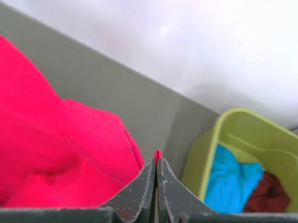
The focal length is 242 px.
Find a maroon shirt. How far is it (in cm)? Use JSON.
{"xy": [267, 193], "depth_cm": 57.7}
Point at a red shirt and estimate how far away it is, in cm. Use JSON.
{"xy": [27, 128], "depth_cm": 24.6}
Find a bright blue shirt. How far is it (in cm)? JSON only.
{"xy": [230, 180], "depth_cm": 53.9}
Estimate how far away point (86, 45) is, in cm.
59.6
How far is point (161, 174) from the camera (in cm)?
11.0
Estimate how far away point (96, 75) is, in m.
0.581
